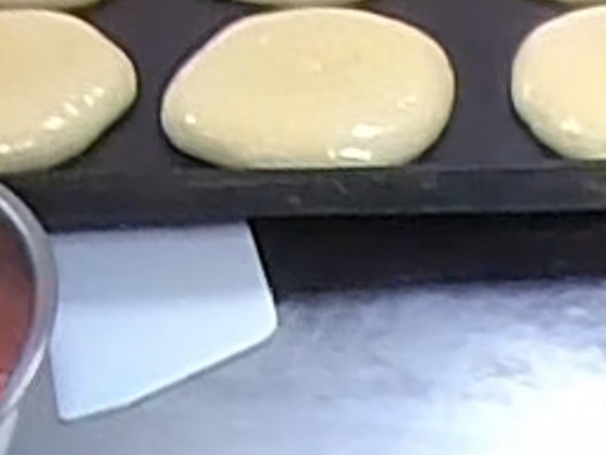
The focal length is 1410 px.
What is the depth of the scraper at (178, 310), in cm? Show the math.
Endpoints: (54, 321), (277, 321)
Real size ~ 10.6 cm
Apparent size = 277 - 54 = 223 px
Distance = focal length * real size / apparent size = 1410 * 10.6 / 223 = 67.0 cm
